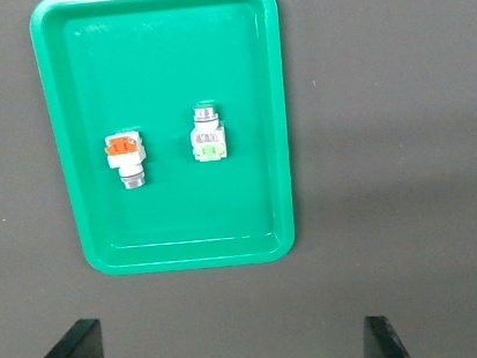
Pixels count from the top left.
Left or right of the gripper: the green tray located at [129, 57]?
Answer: Left.
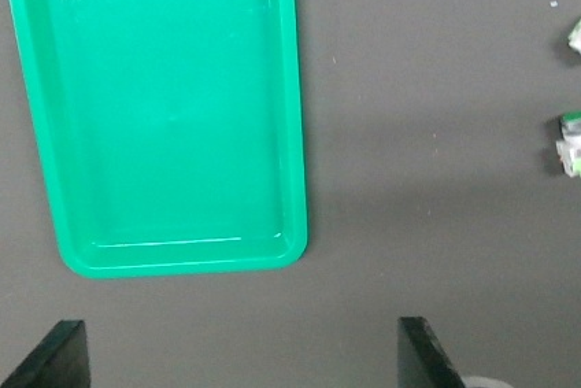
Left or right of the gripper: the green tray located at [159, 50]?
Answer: Left.
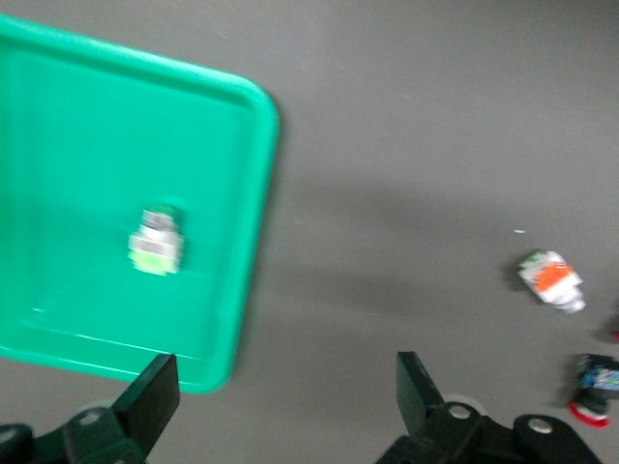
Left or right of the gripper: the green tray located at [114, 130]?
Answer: Left.
